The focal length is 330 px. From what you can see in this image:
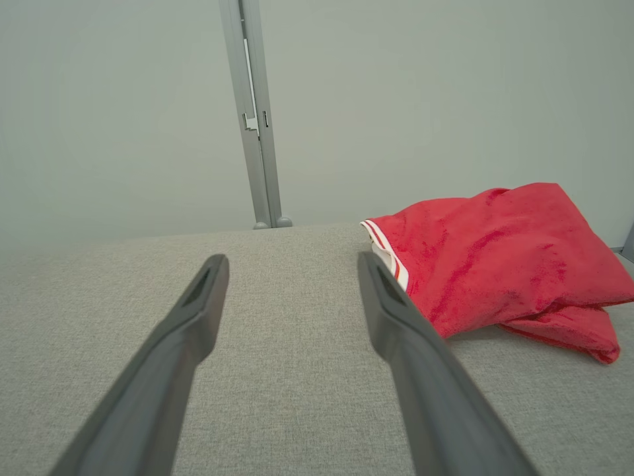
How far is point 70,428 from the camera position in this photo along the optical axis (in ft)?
0.71

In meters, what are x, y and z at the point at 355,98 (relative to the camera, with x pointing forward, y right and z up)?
(0.695, 0.081, 0.293)

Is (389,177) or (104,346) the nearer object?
(104,346)

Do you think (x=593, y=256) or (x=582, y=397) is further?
(x=593, y=256)

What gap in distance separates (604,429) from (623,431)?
11 millimetres

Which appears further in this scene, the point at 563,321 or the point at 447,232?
the point at 447,232

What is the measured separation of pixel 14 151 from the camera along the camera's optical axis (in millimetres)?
683

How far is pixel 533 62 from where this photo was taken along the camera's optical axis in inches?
26.73

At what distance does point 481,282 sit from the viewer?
275 mm

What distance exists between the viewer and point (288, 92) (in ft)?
2.24

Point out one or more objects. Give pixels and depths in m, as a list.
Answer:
- garment (506,261): 0.286 m

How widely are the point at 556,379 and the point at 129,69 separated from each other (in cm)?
81.0

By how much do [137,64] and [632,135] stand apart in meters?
1.07

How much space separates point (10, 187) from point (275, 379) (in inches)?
35.64

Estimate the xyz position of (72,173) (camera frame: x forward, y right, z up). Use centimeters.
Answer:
(71.9, -58.8, 15.5)

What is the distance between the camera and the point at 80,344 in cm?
28.6

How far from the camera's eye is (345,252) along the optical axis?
1.356ft

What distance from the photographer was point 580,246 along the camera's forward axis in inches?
11.61
